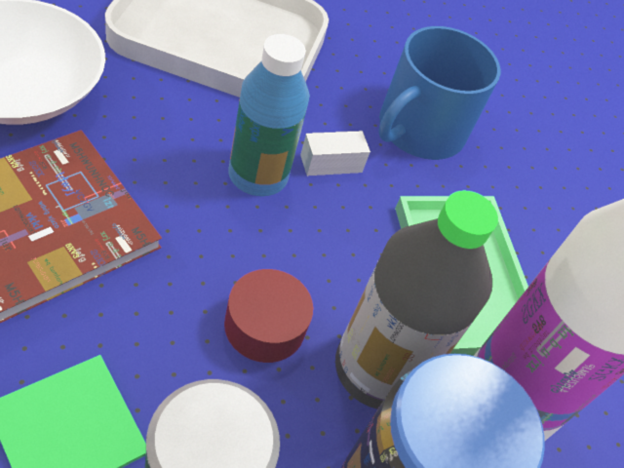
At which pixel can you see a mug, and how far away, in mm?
(432, 105), 638 mm

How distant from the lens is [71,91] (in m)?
0.639

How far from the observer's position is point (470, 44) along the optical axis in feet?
2.221

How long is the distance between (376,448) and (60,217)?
0.299 meters

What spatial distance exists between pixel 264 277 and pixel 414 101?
0.220 metres

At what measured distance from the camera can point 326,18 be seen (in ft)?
2.449

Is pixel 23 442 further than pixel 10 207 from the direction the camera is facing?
No

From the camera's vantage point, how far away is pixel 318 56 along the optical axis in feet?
2.442

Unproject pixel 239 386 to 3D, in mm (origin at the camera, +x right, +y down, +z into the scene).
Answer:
(-38, 79, 386)

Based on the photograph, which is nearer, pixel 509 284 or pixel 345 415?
pixel 345 415

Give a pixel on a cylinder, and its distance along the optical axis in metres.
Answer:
(267, 315), 0.519 metres

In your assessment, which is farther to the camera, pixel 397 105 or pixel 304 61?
pixel 304 61

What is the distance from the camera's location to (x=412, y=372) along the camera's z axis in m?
0.399

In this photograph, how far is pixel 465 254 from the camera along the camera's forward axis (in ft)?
1.349

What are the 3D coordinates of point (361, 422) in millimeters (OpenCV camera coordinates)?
(34, 132, 518)

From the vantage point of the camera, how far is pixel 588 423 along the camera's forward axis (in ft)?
1.814

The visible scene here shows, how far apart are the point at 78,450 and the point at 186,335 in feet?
0.354

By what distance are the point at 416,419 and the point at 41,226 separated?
1.044 ft

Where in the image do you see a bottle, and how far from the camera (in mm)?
(418, 297), 423 mm

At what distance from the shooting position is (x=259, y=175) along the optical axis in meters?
0.600
